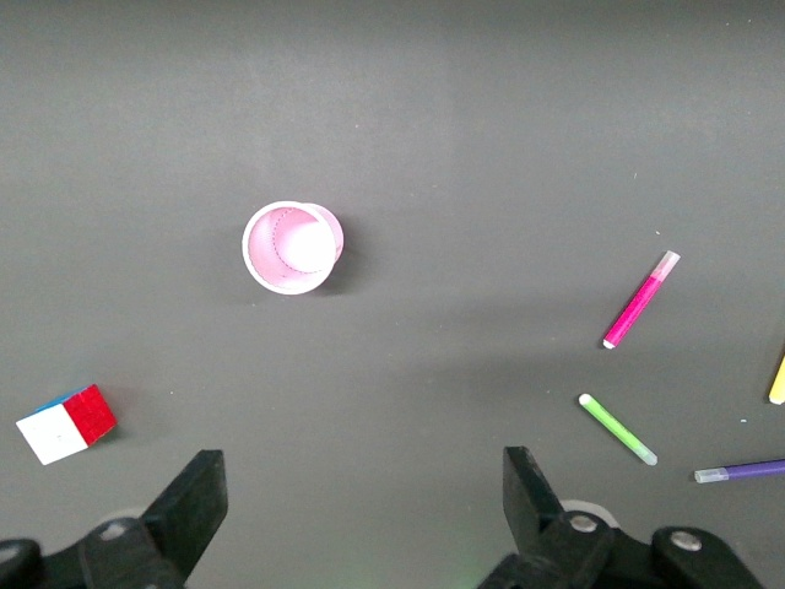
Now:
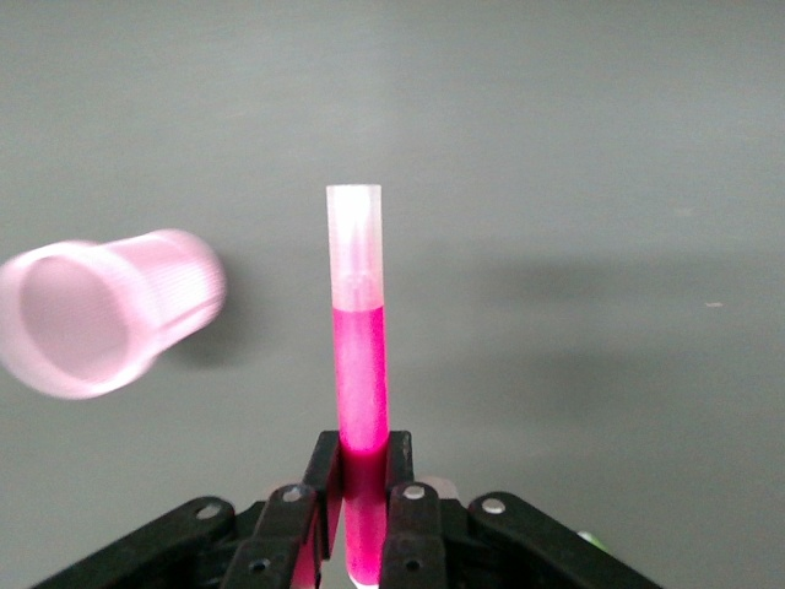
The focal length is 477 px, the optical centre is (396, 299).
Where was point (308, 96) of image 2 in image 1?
[406, 112]
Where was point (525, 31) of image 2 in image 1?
[538, 70]
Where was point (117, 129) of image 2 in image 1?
[281, 136]
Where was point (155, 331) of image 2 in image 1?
[336, 251]
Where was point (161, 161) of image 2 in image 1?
[309, 155]
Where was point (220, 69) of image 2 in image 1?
[350, 96]
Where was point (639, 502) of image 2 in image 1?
[624, 372]
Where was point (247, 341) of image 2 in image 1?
[362, 274]
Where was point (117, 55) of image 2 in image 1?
[284, 90]
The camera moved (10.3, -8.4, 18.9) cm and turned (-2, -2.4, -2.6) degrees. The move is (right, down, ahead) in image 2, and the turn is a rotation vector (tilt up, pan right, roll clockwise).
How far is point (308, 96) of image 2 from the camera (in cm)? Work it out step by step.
In image 1: (406, 112)
Lens distortion: small
With the camera's turn undone = (406, 112) rotated by (2, 2.4, 2.6) degrees = (435, 93)
Parallax in x = 435 - 308 = 127 px
Pixels from centre = 435 - 396 = 39 px
Depth = (focal length · move right - pixels from centre · move ahead) / parallax = (477 · 10.3 - 39 · 18.9) / 127 = (4913.1 - 737.1) / 127 = 4176 / 127 = 32.9 cm
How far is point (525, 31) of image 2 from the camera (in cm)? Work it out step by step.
In image 1: (538, 70)
Lens distortion: small
With the camera's turn undone = (538, 70) rotated by (2, 2.4, 2.6) degrees = (574, 53)
Parallax in x = 574 - 525 = 49 px
Pixels from centre = 574 - 396 = 178 px
Depth = (focal length · move right - pixels from centre · move ahead) / parallax = (477 · 10.3 - 178 · 18.9) / 49 = (4913.1 - 3364.2) / 49 = 1548.9 / 49 = 31.6 cm
